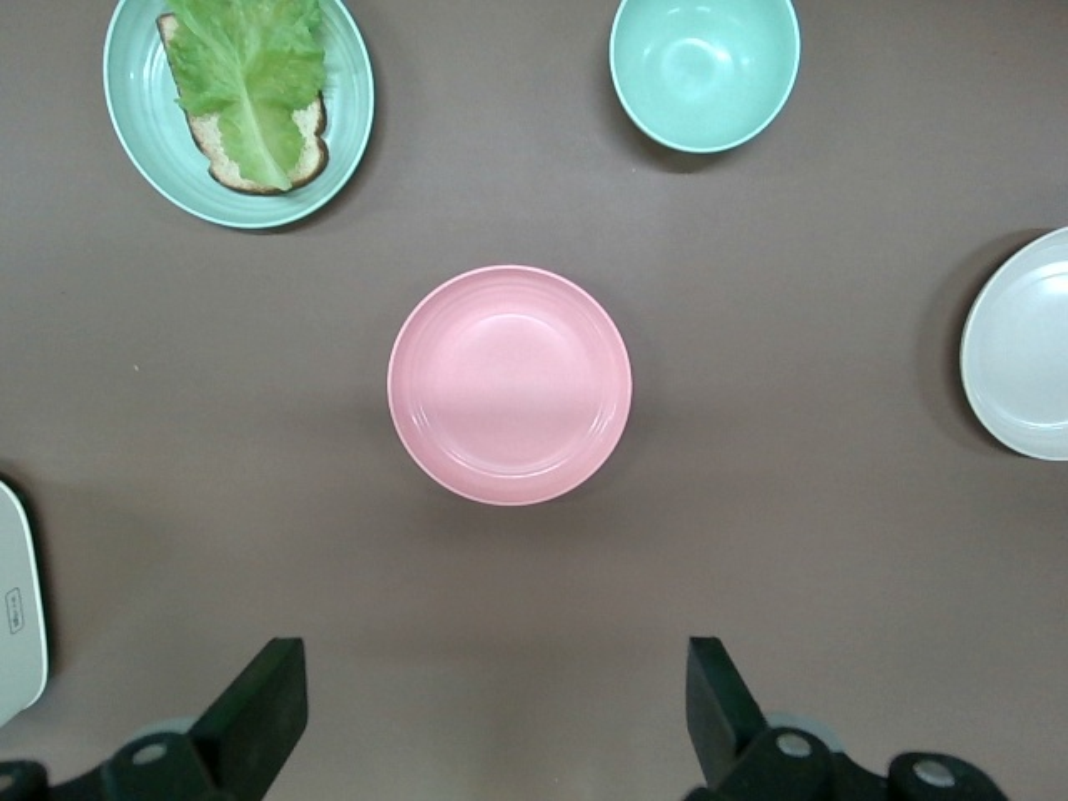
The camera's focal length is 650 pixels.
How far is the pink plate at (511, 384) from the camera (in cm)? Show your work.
Actual size ≈ 19.8 cm
Opposite edges: (387, 385), (631, 385)
Apparent size = 631 − 387 = 244 px
Distance from the camera = focal length × actual size / apparent size = 650 × 19.8 / 244 = 52.7 cm
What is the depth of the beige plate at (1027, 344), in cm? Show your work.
Actual size ≈ 16.2 cm
Opposite edges: (1013, 256), (1013, 449)
Apparent size = 449 − 256 = 193 px
Distance from the camera = focal length × actual size / apparent size = 650 × 16.2 / 193 = 54.6 cm
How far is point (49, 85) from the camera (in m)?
0.502
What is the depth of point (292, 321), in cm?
54.0
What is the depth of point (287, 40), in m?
0.472
